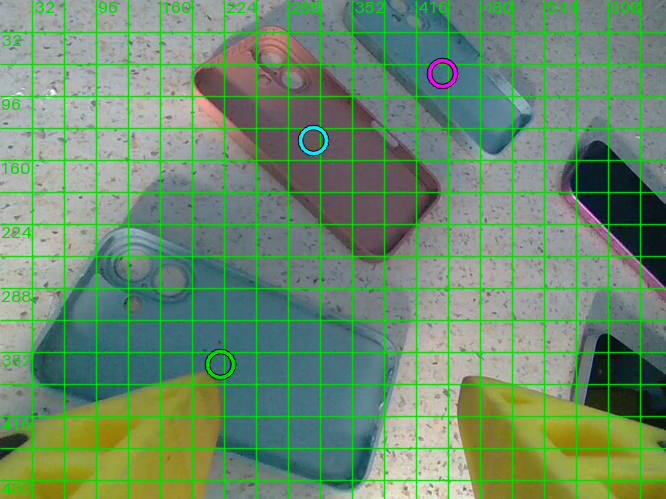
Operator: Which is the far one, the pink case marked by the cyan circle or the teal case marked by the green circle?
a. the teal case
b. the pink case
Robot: b.
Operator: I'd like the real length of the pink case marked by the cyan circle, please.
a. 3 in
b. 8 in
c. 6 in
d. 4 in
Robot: c.
